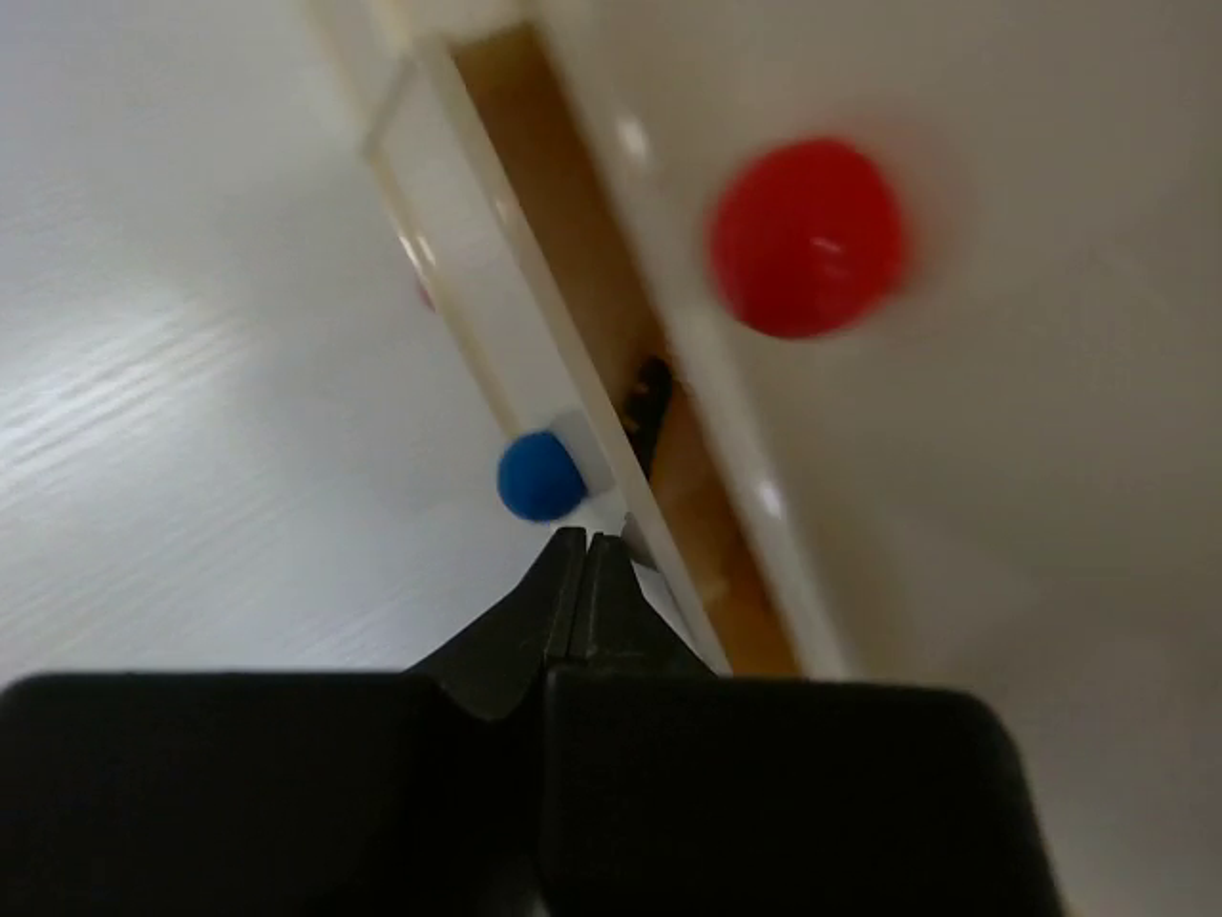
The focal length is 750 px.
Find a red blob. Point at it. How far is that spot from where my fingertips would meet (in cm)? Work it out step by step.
Where the fingertips would meet: at (580, 549), depth ≈ 14.9 cm
Red blob: at (808, 247), depth ≈ 6.8 cm
Ahead = object depth - fingertip depth = 6.8 - 14.9 = -8.1 cm
Right of the fingertips ≈ 2.4 cm
Down from the fingertips ≈ -3.6 cm
Straight-line distance = √(ahead² + right² + down²) = √((-8.1)² + 2.4² + (-3.6)²) = 9.2 cm
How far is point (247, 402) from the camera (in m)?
0.234
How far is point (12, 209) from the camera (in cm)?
20.0
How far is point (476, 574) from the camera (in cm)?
27.9
